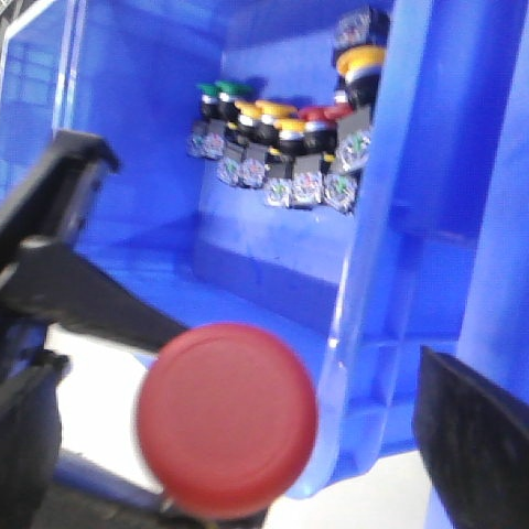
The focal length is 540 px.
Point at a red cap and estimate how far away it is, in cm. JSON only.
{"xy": [227, 413], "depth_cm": 10.4}
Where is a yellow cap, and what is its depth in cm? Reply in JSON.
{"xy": [363, 55], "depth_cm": 34.6}
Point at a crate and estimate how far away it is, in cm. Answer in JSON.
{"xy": [359, 289], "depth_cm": 19.4}
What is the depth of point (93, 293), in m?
0.149
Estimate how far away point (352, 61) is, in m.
0.355
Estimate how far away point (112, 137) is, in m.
0.559
